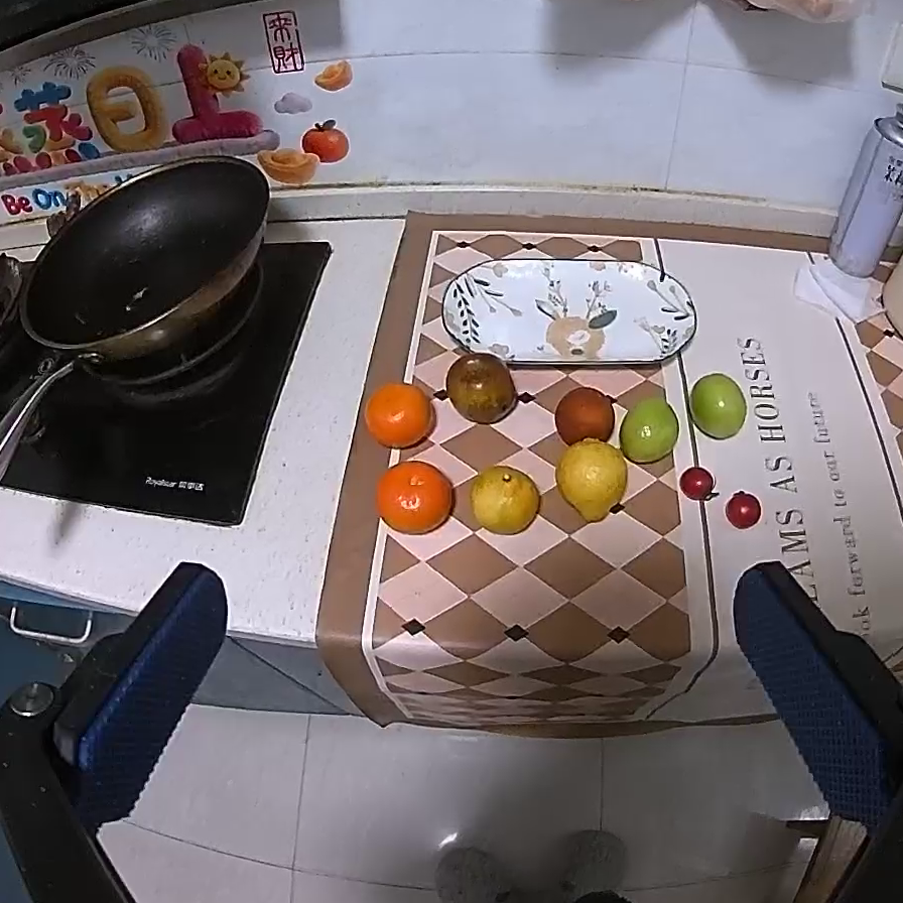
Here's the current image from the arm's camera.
Q1. How far from the camera would you say the wok is (m)? A rough figure will do. Leave out the unit.
A1. 0.67

Q2. What would a ruler say the patterned plate located at <526, 312> is, lengthwise (m)? A rough figure will do. Leave out the unit.
A2. 0.27

Q3. Tell me how far into the scene the patterned plate located at <526, 312> sits, measured from the camera. Use m. A rough figure will do. Leave out the unit.
A3. 0.67

